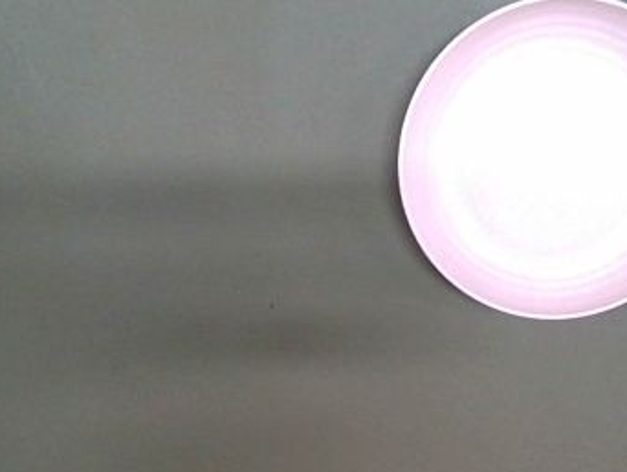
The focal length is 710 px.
<question>How far does the camera sit from the point at 517,129?</question>
<answer>44.1 cm.</answer>
<question>Now find how far the point at 90,239 is from the point at 195,142.</question>
<answer>10.4 cm.</answer>
<question>Guess how far the point at 90,239 is from the lens.</question>
<answer>51.3 cm.</answer>
<question>quick q: the point at 613,15 farther from cam than the point at 202,232? True or false?</question>
<answer>False.</answer>
<question>Give me the depth of the point at 195,142.</question>
<answer>48.8 cm.</answer>
<question>What distance is there between the point at 347,98 and the point at 517,129?</question>
<answer>11.0 cm.</answer>
